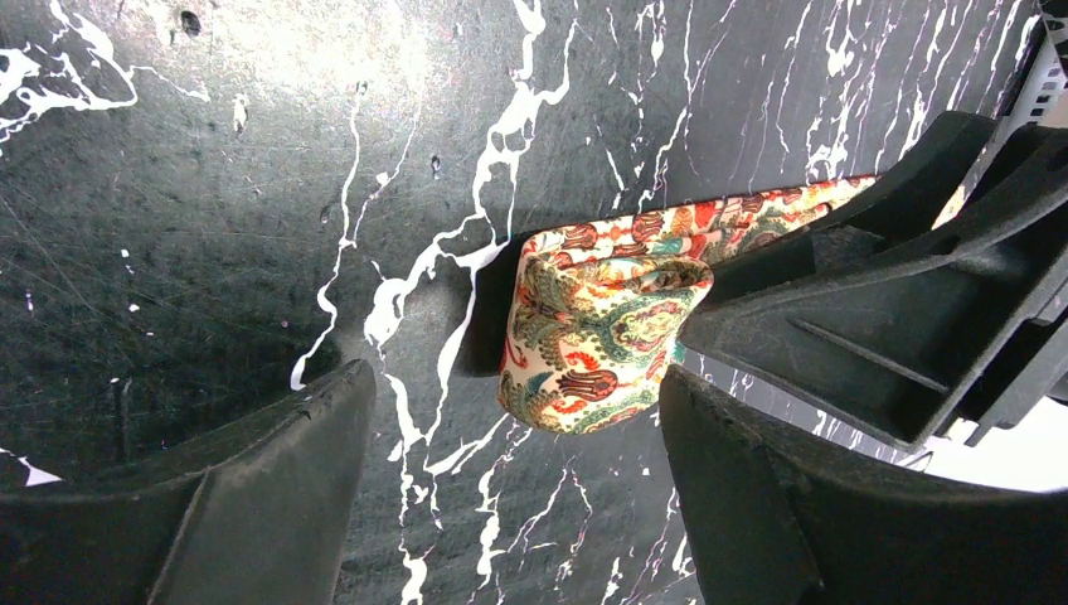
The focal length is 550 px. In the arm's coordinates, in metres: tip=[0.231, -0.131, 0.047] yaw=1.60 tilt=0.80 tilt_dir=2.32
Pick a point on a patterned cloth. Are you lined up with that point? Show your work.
Patterned cloth: pixel (613, 277)
Where the gripper would land, going straight down: (449, 330)
Error right in the picture ≈ 0.039 m
Error up in the picture ≈ 0.018 m
Picture right, in the arm's axes = (cos(yaw), sin(yaw)) = (cos(1.60), sin(1.60)) = (-0.029, 1.000)
Picture up, in the arm's axes = (-sin(yaw), cos(yaw)) = (-1.000, -0.029)
Move = error right · picture right + error up · picture up = 0.039 · (-0.029, 1.000) + 0.018 · (-1.000, -0.029) = (-0.019, 0.038) m
Target = tip + move = (0.231, -0.131) + (-0.019, 0.038) = (0.212, -0.093) m
Length of the move = √((-0.019)² + 0.038²) = 0.042 m
Lined up (within 0.02 m)? 0.042 ≥ 0.02, so no
